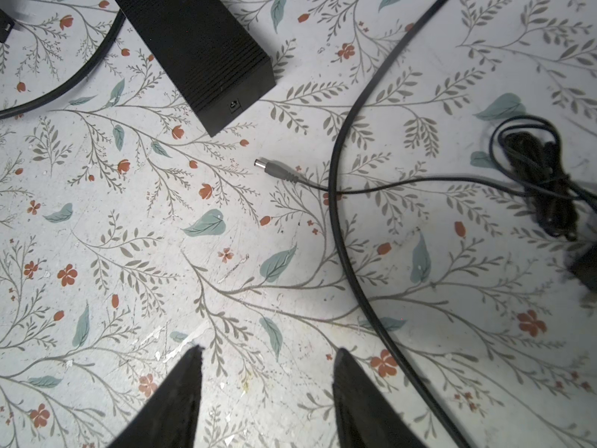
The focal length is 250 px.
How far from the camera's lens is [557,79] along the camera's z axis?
0.196m

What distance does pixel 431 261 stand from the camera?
0.179m

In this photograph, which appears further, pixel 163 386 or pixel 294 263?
pixel 294 263

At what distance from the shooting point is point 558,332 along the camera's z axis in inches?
6.77

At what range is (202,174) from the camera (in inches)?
7.54

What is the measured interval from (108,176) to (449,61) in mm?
282

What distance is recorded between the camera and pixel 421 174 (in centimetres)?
18.8

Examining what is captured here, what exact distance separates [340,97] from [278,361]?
187 mm

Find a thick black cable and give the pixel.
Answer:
[333, 194]

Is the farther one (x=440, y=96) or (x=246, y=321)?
(x=440, y=96)

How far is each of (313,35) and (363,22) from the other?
0.132ft

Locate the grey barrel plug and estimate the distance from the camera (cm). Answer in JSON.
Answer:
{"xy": [271, 167], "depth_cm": 18.3}

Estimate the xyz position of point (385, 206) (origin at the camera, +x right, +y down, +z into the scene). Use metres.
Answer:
(0.060, -0.012, 0.185)

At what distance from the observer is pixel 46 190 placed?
0.192 m

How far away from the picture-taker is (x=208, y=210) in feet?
0.614

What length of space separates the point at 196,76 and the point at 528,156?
22.9 centimetres

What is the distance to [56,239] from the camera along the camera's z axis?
186mm

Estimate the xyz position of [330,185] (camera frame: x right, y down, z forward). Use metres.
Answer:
(0.021, -0.025, 0.180)

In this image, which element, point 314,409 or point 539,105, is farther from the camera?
point 539,105

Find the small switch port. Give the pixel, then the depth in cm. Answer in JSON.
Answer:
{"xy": [234, 105], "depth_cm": 18.7}
